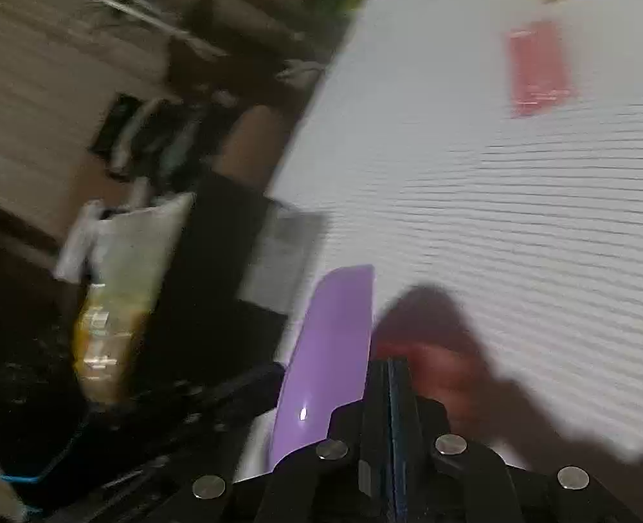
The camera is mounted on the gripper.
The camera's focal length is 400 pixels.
The range from the camera to the spot at (259, 204) is 0.326 metres.
The range from the camera to the spot at (63, 90) is 1.295 metres.
The range from the camera to the spot at (553, 188) is 0.158 metres.
The range from the camera to the spot at (397, 305) is 0.230 metres.
The range from the camera to the spot at (211, 64) is 1.212 metres.
The range from the camera to the spot at (260, 36) is 1.425 metres.
In camera coordinates, the spot at (642, 247) has a depth of 0.111 metres.
